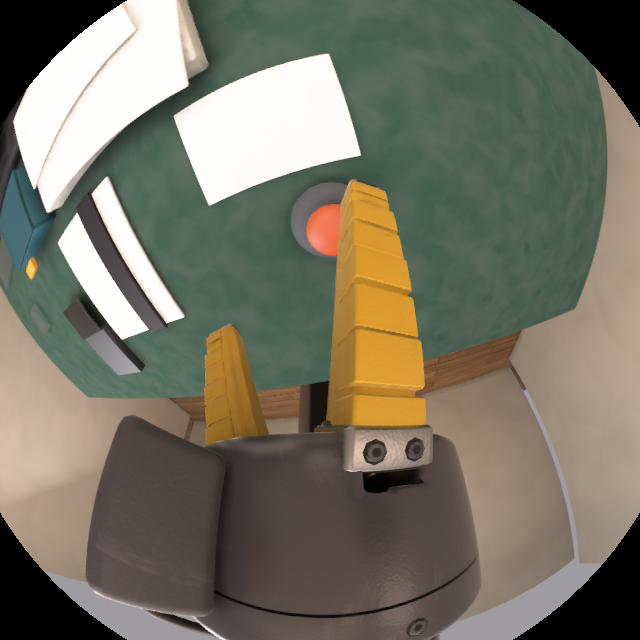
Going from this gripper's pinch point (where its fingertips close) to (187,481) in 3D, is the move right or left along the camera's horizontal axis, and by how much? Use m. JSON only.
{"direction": "left", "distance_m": 0.023}

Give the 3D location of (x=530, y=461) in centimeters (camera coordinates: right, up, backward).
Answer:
(175.8, -118.2, -100.9)

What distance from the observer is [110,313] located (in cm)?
30.8

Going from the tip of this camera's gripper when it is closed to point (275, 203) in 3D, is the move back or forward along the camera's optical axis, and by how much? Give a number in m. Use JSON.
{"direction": "forward", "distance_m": 0.085}

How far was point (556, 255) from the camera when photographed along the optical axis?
244mm

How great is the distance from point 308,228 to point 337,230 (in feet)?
0.090

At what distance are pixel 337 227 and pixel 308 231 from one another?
0.028 metres

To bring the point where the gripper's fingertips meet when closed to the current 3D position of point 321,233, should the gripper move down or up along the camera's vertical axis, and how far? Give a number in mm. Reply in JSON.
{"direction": "up", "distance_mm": 74}

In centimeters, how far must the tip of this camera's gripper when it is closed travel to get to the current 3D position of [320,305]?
17.9

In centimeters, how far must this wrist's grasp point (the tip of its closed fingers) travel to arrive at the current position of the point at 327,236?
9.5

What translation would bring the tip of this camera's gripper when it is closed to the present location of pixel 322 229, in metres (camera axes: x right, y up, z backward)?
(0.001, 0.077, -0.057)

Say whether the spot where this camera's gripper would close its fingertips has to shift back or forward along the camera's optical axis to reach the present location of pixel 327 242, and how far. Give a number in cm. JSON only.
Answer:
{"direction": "forward", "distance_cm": 6.6}

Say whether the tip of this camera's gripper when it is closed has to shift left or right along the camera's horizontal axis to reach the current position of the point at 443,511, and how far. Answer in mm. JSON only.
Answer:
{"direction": "right", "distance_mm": 23}

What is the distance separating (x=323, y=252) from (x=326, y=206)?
0.047m

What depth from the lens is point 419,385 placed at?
1.70 inches

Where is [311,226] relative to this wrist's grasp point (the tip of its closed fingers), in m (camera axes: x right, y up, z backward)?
(-0.009, 0.080, -0.057)

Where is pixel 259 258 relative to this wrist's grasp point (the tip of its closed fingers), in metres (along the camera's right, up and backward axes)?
(-0.077, 0.070, -0.129)

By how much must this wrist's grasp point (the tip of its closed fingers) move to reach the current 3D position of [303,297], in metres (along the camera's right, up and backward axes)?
(-0.024, 0.024, -0.169)

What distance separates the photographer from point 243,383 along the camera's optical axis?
0.331 ft

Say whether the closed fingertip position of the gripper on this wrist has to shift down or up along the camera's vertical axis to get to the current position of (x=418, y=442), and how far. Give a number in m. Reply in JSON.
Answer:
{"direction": "down", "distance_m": 0.031}
